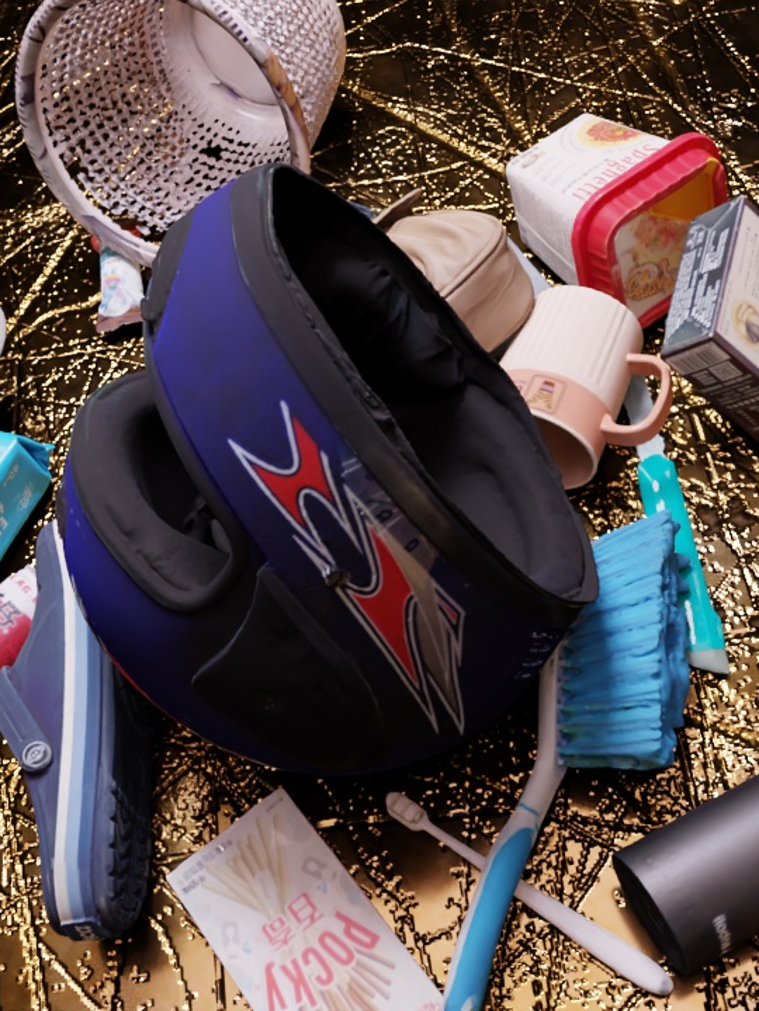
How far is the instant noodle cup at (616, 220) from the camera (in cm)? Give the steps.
Edge pixels: (505, 169), (680, 263)
Physical span ≈ 13.4 cm
Span in pixels = √((680 - 505)² + (263 - 169)²) = 199 px
Focal length ≈ 1290 px
Depth = focal length × physical span / span in pixels = 1290 × 13.4 / 199 = 86.9 cm
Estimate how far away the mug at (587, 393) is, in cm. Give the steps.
Edge pixels: (553, 287), (637, 446)
Physical span ≈ 11.3 cm
Span in pixels = √((637 - 553)² + (446 - 287)²) = 180 px
Depth = focal length × physical span / span in pixels = 1290 × 11.3 / 180 = 81.0 cm
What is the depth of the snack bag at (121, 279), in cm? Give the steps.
Edge pixels: (96, 236), (101, 334)
Physical span ≈ 7.6 cm
Span in pixels = √((101 - 96)² + (334 - 236)²) = 98 px
Depth = focal length × physical span / span in pixels = 1290 × 7.6 / 98 = 100.0 cm
